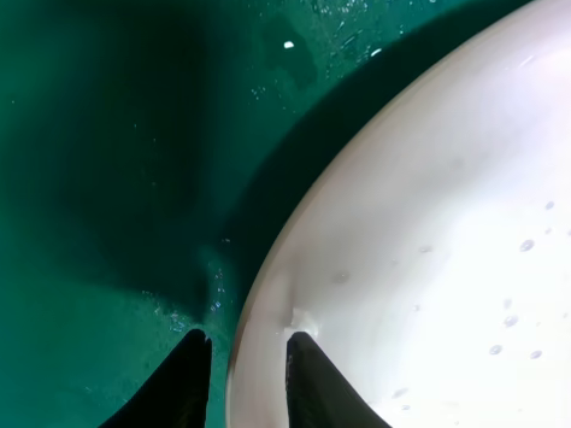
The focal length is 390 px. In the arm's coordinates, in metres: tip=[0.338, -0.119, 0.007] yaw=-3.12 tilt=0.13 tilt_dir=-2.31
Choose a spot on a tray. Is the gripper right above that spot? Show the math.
Tray: at (440, 259)
Where the gripper would land: (242, 329)
Gap right in the image: about 0.051 m
Gap up in the image: about 0.019 m
Image right, in the arm's axes = (cos(yaw), sin(yaw)) = (cos(-3.12), sin(-3.12)) = (-1.000, -0.022)
Image up, in the arm's axes = (-sin(yaw), cos(yaw)) = (0.022, -1.000)
Move = gap right * image right + gap up * image up = 0.051 * (-1.000, -0.022) + 0.019 * (0.022, -1.000) = (-0.051, -0.020) m
New position = tip + move = (0.338, -0.119) + (-0.051, -0.020) = (0.287, -0.139) m
Distance to move = sqrt((-0.051)^2 + (-0.020)^2) = 0.055 m
Lined up (within 0.02 m)? 0.055 >= 0.02, so no
